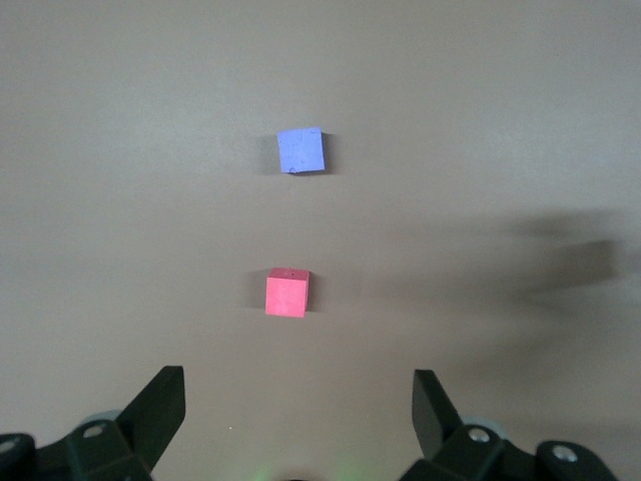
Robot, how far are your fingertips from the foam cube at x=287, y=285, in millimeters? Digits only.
422
